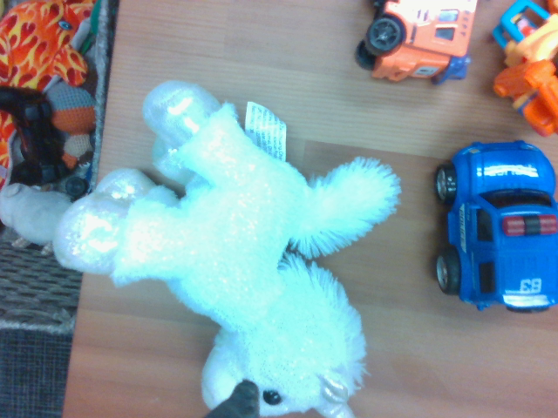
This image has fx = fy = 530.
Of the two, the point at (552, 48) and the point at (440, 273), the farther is the point at (440, 273).
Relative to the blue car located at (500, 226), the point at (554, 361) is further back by 5 cm.
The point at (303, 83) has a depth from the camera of 34 cm.
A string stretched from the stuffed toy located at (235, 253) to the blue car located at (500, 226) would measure 14 cm.
